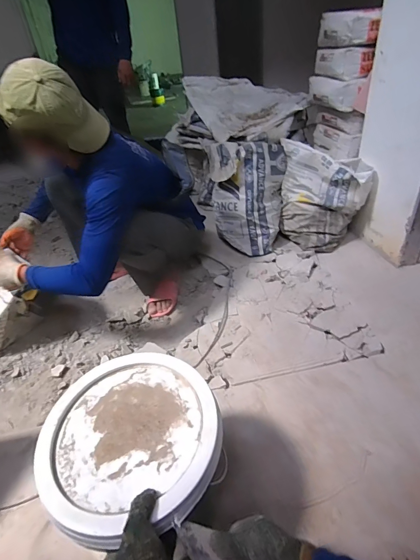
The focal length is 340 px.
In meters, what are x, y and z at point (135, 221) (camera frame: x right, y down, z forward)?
(-0.224, -0.179, 1.004)

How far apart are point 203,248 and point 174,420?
1044mm

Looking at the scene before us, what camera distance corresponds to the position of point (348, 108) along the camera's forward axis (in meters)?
1.297

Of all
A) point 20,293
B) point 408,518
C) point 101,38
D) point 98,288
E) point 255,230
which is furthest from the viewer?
point 101,38

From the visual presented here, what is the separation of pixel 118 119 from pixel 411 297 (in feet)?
6.478

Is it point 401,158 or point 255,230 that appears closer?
point 401,158

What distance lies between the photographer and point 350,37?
3.833ft

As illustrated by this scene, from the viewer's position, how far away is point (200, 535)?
1.712 feet

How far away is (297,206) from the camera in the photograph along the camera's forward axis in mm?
1452

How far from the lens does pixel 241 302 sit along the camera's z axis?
4.307 feet

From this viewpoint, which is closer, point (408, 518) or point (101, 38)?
point (408, 518)

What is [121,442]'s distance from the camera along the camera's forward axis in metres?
0.597

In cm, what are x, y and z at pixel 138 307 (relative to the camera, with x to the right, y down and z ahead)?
(-28.4, 10.3, 134.7)

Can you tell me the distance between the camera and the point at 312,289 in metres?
1.327

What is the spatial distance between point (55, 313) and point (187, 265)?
22.75 inches

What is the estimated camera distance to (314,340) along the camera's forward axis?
44.66 inches

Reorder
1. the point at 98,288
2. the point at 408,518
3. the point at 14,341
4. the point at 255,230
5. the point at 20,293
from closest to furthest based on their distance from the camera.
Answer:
the point at 408,518 < the point at 98,288 < the point at 20,293 < the point at 14,341 < the point at 255,230

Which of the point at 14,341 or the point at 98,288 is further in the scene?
the point at 14,341

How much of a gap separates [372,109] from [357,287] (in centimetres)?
69.3

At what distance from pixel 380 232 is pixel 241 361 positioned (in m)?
0.861

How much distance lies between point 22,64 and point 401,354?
131.1 cm

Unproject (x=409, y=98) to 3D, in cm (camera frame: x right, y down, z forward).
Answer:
(67.1, -61.1, 109.3)

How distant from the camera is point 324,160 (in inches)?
52.72
